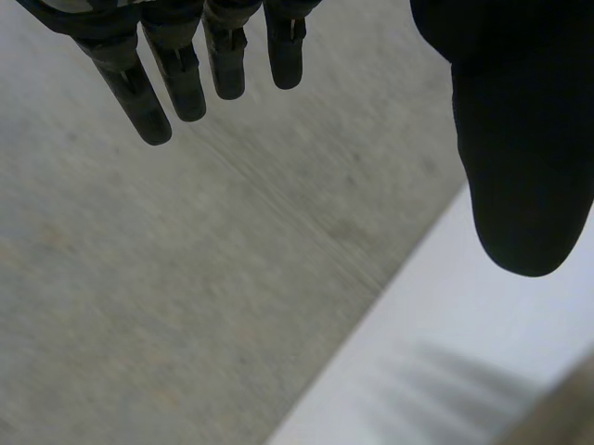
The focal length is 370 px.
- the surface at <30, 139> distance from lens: 50 cm.
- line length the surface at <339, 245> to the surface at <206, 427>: 35 cm.
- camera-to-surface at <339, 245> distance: 62 cm.
